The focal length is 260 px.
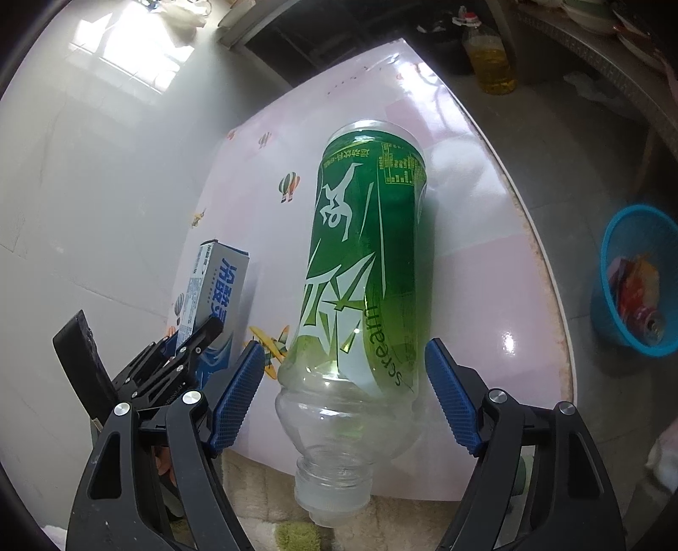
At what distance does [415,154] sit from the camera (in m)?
0.157

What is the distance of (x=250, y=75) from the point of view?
2.511 feet

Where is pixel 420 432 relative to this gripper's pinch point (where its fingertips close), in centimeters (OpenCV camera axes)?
(4.6, 5.7, 1.5)

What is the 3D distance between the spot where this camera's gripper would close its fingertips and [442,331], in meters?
0.066

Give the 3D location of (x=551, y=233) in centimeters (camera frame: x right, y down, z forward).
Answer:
(47.9, -12.0, 47.1)

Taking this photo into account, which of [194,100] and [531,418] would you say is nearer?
[531,418]

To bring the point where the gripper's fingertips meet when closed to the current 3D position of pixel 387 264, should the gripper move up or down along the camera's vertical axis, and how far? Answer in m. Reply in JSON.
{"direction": "up", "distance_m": 0.047}

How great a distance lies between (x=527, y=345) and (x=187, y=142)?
2.697 feet

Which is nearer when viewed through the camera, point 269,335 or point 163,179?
point 269,335

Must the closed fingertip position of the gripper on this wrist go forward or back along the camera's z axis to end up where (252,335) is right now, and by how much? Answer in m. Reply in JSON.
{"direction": "forward", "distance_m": 0.120}

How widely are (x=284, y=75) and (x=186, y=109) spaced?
1.854 ft

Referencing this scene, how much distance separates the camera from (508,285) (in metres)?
0.141

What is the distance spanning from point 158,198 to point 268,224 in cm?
43.2

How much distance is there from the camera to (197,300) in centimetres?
22.8

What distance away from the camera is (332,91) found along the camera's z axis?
13.25 inches

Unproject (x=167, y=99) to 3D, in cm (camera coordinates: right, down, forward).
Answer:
(-52.0, -53.7, 48.7)

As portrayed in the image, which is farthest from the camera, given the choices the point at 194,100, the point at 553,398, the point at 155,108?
the point at 194,100

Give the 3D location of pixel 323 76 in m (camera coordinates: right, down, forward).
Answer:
(-0.044, -0.394, 0.385)

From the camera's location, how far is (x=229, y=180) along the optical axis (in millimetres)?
438

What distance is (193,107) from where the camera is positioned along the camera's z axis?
567 mm

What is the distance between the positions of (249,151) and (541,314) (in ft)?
1.681

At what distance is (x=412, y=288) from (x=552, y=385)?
103mm

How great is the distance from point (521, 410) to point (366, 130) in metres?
0.174

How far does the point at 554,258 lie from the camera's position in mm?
458

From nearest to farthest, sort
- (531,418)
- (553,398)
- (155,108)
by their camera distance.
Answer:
(531,418) → (553,398) → (155,108)

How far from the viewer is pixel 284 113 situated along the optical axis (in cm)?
41.1

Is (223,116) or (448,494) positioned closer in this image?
(448,494)
